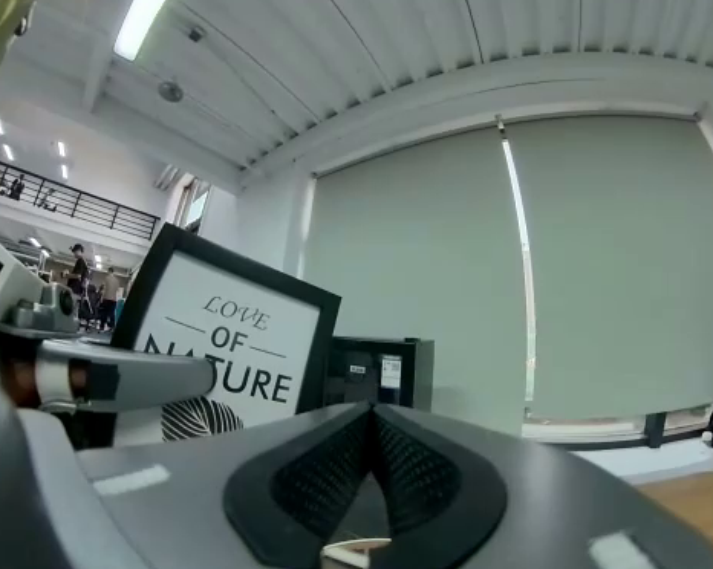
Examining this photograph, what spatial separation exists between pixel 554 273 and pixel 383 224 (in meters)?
1.170

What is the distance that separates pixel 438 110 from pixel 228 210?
8.898 ft

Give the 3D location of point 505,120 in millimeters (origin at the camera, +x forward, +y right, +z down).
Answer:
(1260, 1043, -1192)

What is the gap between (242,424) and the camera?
0.144 m

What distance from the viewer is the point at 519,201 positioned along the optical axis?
1.176m

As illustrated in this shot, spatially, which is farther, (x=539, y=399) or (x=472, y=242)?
(x=472, y=242)

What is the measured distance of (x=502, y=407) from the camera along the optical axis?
102.9 centimetres

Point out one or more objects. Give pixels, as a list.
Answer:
- ribbed ceiling (384, 13)

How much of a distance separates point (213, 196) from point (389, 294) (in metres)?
3.457

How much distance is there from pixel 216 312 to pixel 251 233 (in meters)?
2.474

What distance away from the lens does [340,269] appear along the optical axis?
5.967 feet

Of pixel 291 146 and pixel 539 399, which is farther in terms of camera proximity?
pixel 291 146

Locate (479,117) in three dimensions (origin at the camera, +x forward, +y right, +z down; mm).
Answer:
(1312, 858, -1209)

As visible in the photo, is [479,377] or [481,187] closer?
[479,377]

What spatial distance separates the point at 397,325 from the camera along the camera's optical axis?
147.5cm

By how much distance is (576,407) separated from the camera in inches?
31.88

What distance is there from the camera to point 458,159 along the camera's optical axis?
1.441m

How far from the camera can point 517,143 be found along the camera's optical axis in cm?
121.9
